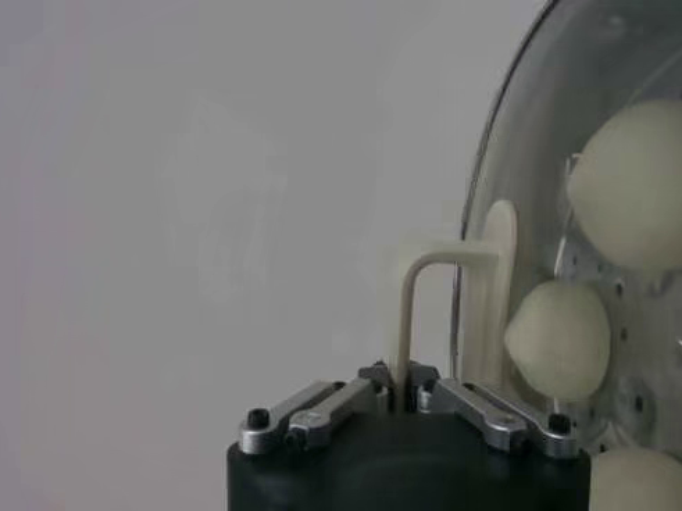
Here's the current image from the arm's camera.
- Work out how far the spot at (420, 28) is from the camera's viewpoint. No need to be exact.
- 459 mm
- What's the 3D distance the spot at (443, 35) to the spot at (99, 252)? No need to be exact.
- 418 mm
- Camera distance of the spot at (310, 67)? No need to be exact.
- 463 mm
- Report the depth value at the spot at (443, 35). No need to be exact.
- 460 mm
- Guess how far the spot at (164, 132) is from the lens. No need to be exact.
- 472 mm
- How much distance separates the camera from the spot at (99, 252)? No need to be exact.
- 490 mm
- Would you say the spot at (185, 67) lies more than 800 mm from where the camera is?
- No
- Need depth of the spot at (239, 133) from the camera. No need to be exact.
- 470 mm
